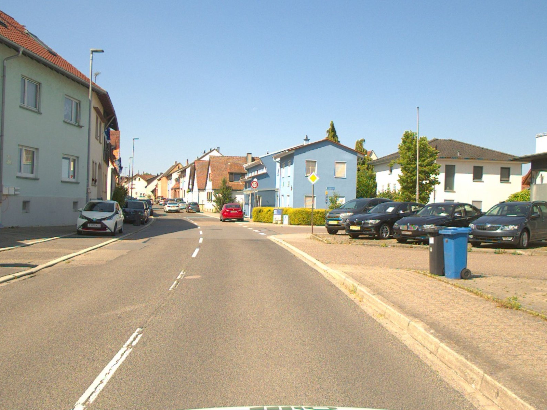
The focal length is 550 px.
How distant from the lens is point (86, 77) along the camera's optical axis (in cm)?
3076

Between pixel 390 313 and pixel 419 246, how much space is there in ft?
39.2

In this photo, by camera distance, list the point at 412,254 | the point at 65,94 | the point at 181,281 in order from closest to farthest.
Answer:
1. the point at 181,281
2. the point at 412,254
3. the point at 65,94

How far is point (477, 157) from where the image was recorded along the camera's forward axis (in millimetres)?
47703

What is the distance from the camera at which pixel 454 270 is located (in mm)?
10483

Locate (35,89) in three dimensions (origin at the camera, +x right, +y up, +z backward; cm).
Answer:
(-1093, 507, -2513)

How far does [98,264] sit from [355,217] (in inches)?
440

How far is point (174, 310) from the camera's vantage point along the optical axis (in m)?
7.89

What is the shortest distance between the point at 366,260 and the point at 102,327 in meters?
8.82

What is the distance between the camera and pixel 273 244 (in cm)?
2006

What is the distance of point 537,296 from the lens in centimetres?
828

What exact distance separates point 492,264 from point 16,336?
34.4 feet

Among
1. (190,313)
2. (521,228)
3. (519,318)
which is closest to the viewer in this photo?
(519,318)

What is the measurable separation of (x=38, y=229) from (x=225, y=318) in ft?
62.1

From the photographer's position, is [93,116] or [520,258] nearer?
[520,258]

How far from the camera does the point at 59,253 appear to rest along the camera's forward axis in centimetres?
1560

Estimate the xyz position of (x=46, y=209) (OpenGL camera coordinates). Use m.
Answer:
(-10.67, -0.20, -25.75)

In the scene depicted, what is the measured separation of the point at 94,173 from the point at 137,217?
3.60 m

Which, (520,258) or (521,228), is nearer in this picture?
(520,258)

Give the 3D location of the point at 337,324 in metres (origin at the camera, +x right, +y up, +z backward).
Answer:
(0.80, -1.44, -6.95)

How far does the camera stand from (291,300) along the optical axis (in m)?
8.68

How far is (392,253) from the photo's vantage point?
16474 mm
